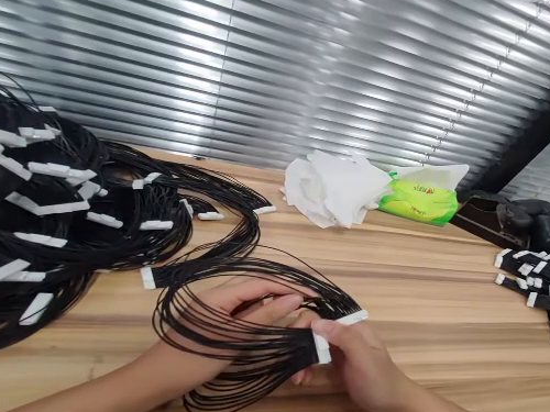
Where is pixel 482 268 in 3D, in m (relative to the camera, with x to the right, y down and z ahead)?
(0.314, 0.125, 0.470)

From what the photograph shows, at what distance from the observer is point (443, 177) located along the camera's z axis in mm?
531

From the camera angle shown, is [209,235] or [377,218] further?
[377,218]

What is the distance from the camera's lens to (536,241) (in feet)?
1.76

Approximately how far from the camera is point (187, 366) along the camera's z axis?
23.2 centimetres

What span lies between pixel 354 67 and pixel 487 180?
6038 mm

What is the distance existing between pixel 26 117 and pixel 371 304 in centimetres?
36.7

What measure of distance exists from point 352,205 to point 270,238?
13.2 centimetres

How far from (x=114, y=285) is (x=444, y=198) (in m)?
0.48

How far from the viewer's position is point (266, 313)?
24.4 cm

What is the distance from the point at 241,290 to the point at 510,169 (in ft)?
2.10

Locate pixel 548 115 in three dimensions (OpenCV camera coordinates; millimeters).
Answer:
(475, -215, 541)

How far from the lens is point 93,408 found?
0.674ft

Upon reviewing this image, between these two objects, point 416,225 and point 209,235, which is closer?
point 209,235

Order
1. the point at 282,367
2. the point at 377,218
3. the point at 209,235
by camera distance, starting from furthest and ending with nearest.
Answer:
the point at 377,218 > the point at 209,235 > the point at 282,367

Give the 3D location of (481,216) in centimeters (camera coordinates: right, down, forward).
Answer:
(35.8, 2.1, 54.7)

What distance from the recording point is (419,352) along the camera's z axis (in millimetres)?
320

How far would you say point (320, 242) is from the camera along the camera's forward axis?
0.45 metres

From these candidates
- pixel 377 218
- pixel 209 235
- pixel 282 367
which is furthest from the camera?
pixel 377 218

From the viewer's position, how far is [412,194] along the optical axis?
546mm

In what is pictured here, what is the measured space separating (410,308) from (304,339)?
0.20m

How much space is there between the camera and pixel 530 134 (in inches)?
22.49

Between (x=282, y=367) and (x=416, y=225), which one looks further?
(x=416, y=225)
